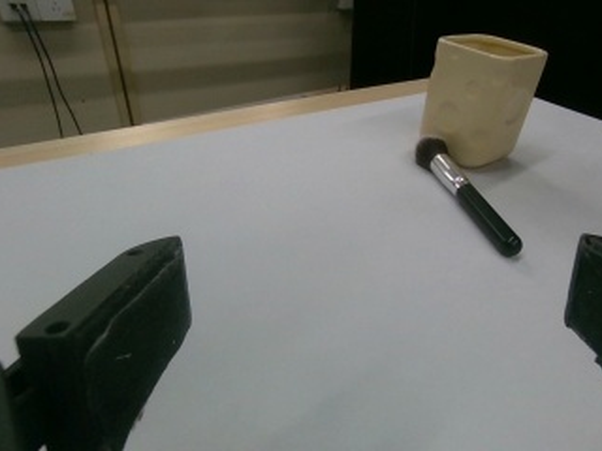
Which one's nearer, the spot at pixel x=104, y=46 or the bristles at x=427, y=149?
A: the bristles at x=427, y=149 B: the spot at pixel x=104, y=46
A
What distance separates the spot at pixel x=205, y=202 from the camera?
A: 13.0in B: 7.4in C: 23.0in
A
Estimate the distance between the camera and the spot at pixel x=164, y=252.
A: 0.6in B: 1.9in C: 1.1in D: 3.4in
D
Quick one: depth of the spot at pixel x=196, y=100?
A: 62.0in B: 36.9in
A
